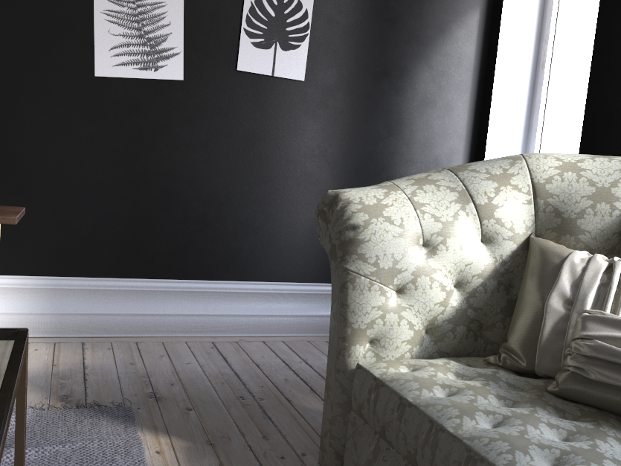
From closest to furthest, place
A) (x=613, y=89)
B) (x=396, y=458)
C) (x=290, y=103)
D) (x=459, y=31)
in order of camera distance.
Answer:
(x=396, y=458), (x=613, y=89), (x=290, y=103), (x=459, y=31)

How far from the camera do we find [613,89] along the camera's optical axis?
10.8 feet

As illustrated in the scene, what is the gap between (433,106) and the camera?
4190 millimetres

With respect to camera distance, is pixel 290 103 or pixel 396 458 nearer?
pixel 396 458

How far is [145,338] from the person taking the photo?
3668 mm

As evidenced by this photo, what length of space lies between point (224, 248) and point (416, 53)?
1.67m

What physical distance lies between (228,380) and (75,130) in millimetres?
1564

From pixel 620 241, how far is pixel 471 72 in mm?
2311

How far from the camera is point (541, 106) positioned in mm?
4243

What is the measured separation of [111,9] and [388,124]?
172 cm

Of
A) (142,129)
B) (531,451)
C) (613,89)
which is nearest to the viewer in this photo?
(531,451)

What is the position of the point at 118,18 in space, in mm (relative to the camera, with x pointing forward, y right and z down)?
(3505, -1009, -1122)

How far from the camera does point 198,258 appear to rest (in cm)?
379

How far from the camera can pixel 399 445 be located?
5.70 ft

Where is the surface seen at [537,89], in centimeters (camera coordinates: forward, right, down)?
(427, 144, -91)

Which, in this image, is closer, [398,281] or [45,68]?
[398,281]

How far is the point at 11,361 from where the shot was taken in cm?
129

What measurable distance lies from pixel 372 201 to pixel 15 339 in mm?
1177

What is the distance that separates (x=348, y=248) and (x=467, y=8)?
2675mm

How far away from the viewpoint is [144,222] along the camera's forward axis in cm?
366

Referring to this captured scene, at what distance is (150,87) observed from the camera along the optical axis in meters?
3.60

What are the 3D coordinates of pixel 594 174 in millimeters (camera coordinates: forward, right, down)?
(2243, 953, -195)

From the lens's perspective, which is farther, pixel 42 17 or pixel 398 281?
pixel 42 17
